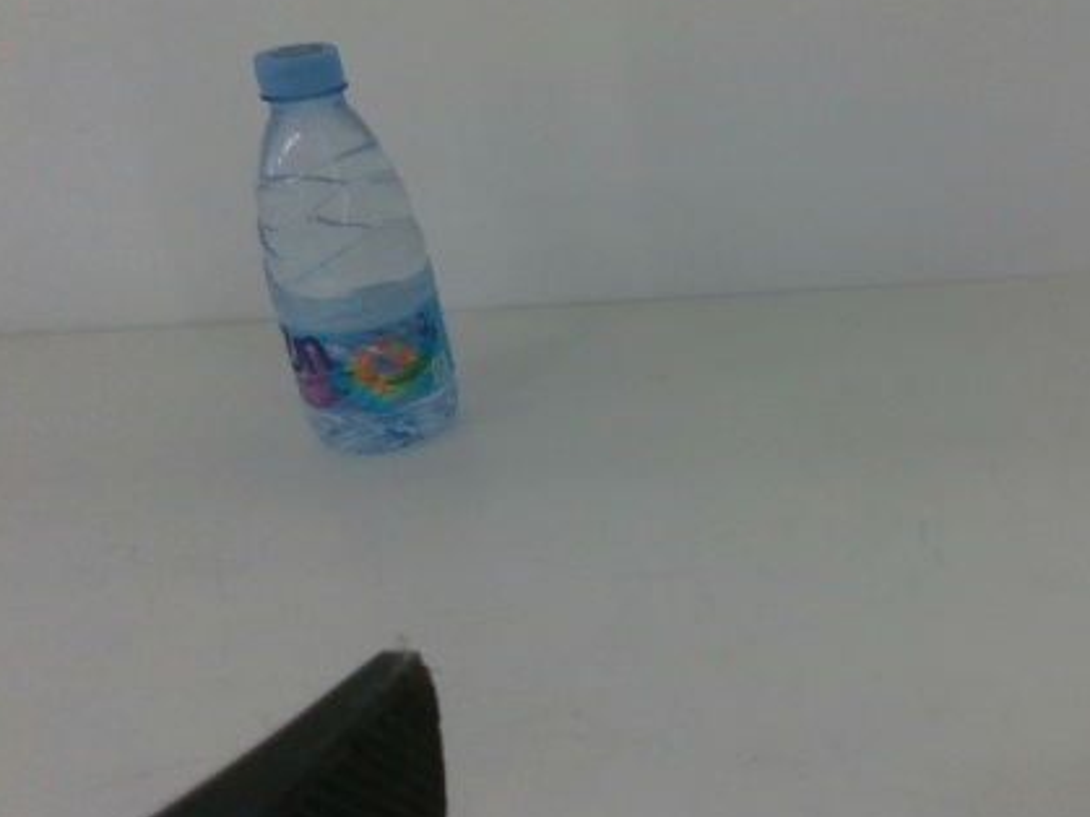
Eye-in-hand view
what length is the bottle Approx. 16.7 cm.
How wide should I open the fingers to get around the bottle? Approx. 6.4 cm.
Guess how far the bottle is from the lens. Approx. 47.7 cm.
